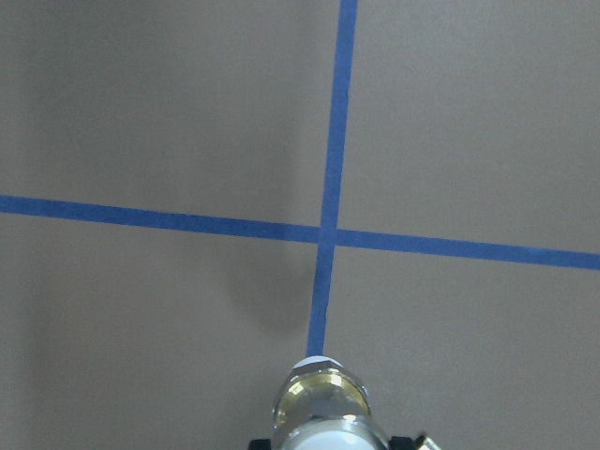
Q1. Camera distance of the spot at (x=383, y=393)?
A1. 26.3 cm

Q2. Camera distance of the spot at (x=483, y=106)?
A2. 25.1 cm

Q3. Camera distance of the spot at (x=564, y=361)?
A3. 26.6 cm

Q4. Camera distance of the spot at (x=82, y=52)?
A4. 23.9 cm

Q5. Camera distance of the spot at (x=449, y=242)?
A5. 25.7 cm

Q6. Camera distance of the spot at (x=428, y=200)?
A6. 25.4 cm

Q7. Tell me how far into the scene the spot at (x=344, y=335) sits, measured from the camera.
A7. 25.9 cm

